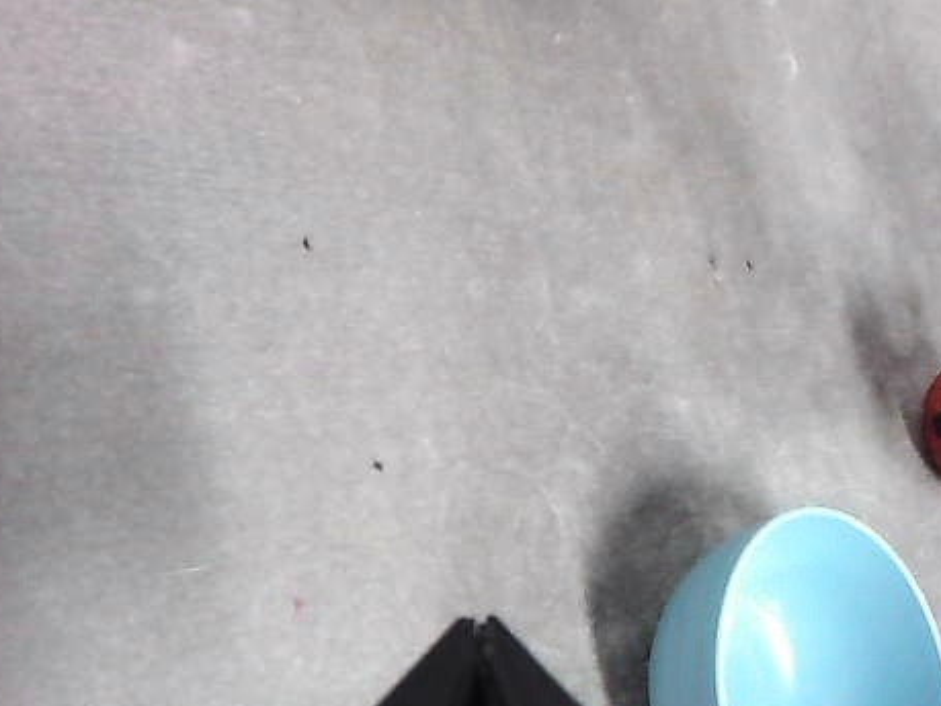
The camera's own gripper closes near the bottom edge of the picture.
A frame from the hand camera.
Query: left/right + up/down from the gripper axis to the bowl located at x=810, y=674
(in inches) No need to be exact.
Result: right: 5, then down: 5
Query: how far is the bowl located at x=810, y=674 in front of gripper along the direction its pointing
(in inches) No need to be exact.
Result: 8
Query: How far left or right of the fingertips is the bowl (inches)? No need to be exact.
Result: right: 5
